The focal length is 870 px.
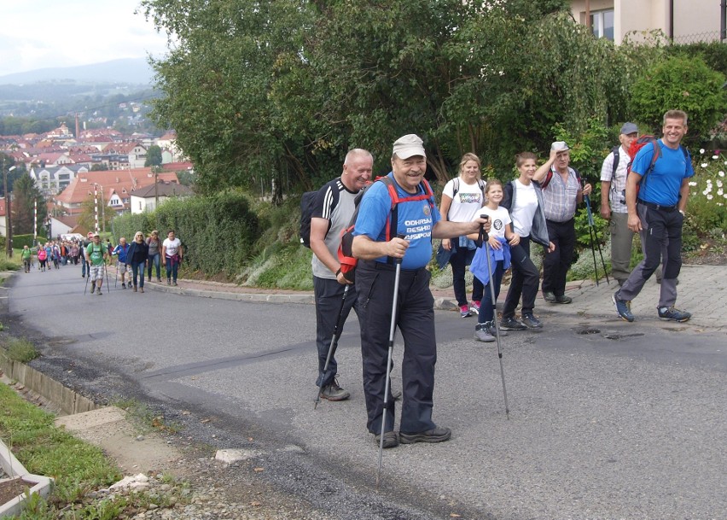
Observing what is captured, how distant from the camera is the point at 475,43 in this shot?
1634 cm

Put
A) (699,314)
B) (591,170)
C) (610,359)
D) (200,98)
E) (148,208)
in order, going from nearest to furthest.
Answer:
1. (610,359)
2. (699,314)
3. (591,170)
4. (200,98)
5. (148,208)

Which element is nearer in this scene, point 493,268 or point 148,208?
point 493,268

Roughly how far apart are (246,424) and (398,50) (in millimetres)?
11202

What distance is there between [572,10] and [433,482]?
77.6ft

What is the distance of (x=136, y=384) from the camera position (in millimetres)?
9000

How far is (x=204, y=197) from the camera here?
3083 cm

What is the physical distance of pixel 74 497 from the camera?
5.28 meters

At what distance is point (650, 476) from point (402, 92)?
1331cm

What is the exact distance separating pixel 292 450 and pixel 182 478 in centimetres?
85

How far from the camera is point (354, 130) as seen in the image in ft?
60.9

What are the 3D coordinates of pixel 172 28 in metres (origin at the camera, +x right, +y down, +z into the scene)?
(-5.93, -7.18, 27.14)

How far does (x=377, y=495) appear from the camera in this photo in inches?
200

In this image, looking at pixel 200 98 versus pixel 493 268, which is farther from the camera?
pixel 200 98

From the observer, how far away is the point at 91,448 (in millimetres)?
6332

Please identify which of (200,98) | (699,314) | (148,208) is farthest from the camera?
(148,208)

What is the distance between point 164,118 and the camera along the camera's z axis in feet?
92.4

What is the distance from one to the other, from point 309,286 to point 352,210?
43.3 ft

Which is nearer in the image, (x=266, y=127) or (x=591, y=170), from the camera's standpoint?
(x=591, y=170)

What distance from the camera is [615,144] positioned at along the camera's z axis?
50.1ft

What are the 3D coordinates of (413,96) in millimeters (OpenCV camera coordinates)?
(1013, -3323, 17719)

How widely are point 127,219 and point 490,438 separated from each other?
44.1 metres

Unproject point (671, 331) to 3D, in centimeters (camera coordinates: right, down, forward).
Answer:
(309, 72, 877)
